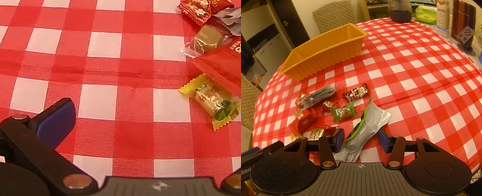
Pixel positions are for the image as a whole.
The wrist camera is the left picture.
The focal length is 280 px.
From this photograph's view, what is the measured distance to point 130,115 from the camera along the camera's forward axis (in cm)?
20.7

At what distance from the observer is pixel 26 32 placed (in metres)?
0.246

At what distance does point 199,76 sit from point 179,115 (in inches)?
1.49

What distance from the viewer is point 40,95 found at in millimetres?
216

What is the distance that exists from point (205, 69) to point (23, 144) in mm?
151

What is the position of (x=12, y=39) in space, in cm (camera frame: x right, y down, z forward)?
(-10.1, -4.9, 24.1)

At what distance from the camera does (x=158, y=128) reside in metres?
0.202

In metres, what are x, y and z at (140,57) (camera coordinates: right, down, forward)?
(0.016, -0.033, 0.231)

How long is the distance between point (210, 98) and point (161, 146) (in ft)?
0.167

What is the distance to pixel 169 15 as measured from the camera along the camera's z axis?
0.253m

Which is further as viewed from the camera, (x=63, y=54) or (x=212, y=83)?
(x=63, y=54)

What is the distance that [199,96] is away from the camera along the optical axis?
202 millimetres

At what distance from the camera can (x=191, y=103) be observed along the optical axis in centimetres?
20.9

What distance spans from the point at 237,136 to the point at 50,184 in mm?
163

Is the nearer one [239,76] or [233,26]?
[239,76]

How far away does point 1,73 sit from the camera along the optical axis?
224 mm

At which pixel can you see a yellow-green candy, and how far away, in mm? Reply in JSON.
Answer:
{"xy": [213, 102], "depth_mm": 198}

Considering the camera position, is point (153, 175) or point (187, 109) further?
point (187, 109)
